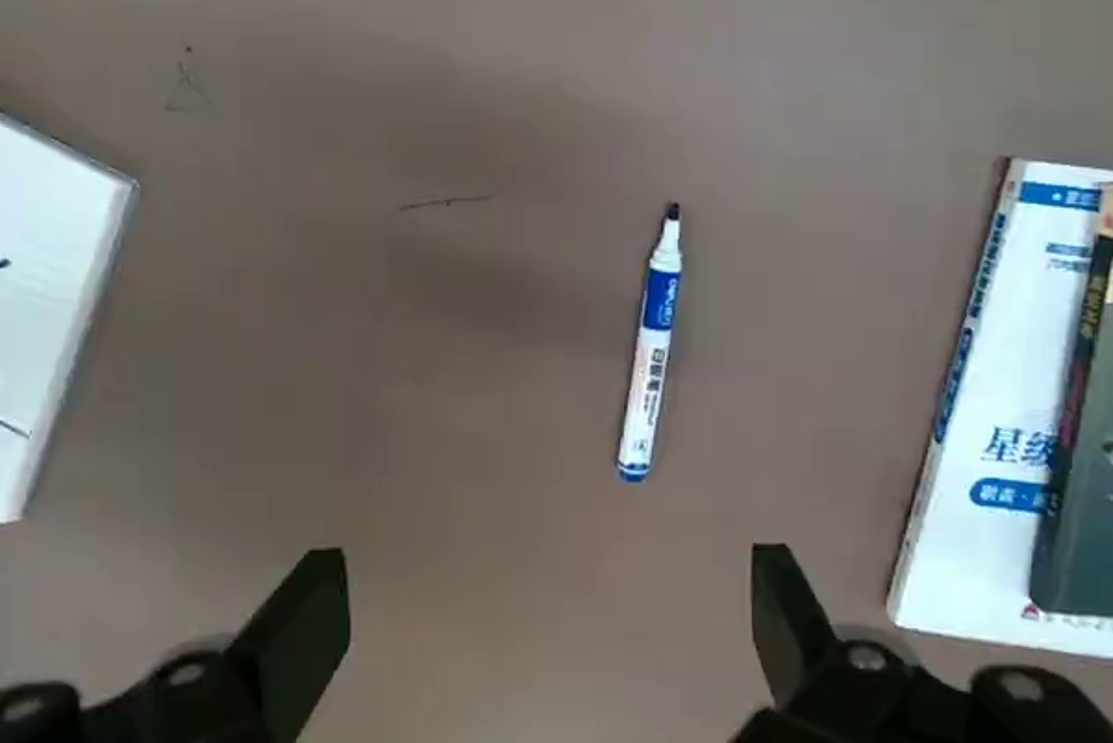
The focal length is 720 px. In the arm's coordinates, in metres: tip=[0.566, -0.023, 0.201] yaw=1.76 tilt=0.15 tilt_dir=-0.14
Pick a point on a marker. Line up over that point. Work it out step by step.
Marker: at (652, 352)
Where the gripper would land: (598, 312)
Error right in the image ~ 0.026 m
Error up in the image ~ -0.016 m
Image right, in the arm's axes = (cos(yaw), sin(yaw)) = (cos(1.76), sin(1.76)) = (-0.188, 0.982)
Image up, in the arm's axes = (-sin(yaw), cos(yaw)) = (-0.982, -0.188)
Move = error right * image right + error up * image up = 0.026 * (-0.188, 0.982) + (-0.016) * (-0.982, -0.188) = (0.011, 0.029) m
Target = tip + move = (0.566, -0.023) + (0.011, 0.029) = (0.577, 0.006) m
Length of the move = sqrt(0.011**2 + 0.029**2) = 0.031 m
Lined up before moving (within 0.02 m)? 0.031 >= 0.02, so no
